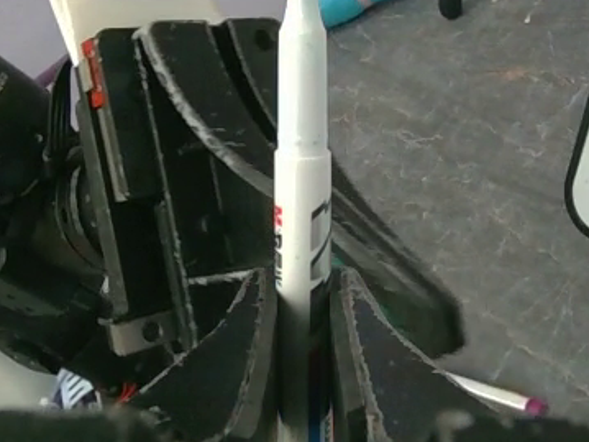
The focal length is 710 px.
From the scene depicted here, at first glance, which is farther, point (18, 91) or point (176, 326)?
point (18, 91)

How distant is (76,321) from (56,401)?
17.2 centimetres

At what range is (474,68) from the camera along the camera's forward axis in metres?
0.557

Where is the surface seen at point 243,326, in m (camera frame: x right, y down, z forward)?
(-0.008, 0.016, 0.109)

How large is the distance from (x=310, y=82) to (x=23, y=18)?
2.213 ft

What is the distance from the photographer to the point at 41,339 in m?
0.488

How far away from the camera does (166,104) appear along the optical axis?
21.0cm

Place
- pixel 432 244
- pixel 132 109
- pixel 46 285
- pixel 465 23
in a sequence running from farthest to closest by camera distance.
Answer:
pixel 465 23 → pixel 432 244 → pixel 46 285 → pixel 132 109

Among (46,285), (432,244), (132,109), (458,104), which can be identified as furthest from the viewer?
(458,104)

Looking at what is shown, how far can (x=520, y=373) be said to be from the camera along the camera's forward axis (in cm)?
39.9

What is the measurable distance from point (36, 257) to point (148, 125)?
0.130 metres

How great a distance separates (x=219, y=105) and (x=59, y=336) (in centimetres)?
34.7

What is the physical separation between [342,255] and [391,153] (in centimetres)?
39.1

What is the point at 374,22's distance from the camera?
2.207ft

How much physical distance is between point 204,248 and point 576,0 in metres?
0.439

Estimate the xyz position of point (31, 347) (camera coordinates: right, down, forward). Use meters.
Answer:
(-0.181, 0.087, 0.496)

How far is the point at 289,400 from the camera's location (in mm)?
125

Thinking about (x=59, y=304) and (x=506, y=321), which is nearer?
(x=59, y=304)

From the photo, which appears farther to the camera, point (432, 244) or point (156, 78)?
point (432, 244)

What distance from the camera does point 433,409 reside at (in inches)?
3.06

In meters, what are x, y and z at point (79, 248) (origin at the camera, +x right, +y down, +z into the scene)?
(-0.082, 0.010, 0.273)

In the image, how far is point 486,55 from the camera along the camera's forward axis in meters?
0.557

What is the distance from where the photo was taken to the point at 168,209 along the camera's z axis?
211mm
